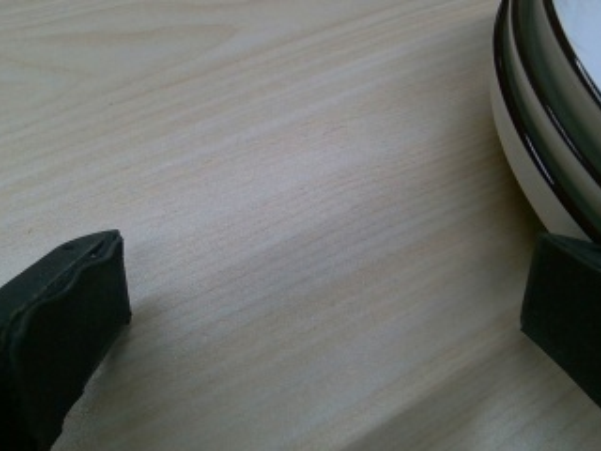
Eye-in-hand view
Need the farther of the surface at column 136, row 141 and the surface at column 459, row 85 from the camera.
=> The surface at column 459, row 85
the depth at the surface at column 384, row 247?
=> 11.6 cm
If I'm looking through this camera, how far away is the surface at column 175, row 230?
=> 11.1 cm
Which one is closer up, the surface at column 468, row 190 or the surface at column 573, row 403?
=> The surface at column 573, row 403
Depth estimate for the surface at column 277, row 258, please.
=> 11.0 cm
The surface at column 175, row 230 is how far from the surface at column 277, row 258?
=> 2.9 cm
